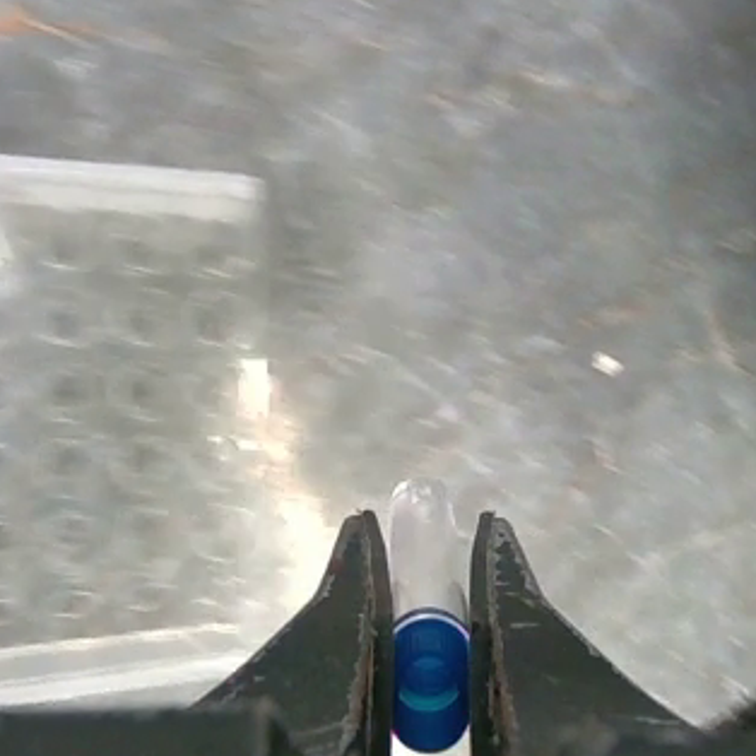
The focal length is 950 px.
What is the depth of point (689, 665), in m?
0.364
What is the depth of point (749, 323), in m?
0.372
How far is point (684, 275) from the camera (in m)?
0.357
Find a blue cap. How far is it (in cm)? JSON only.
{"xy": [429, 639], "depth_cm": 11.6}
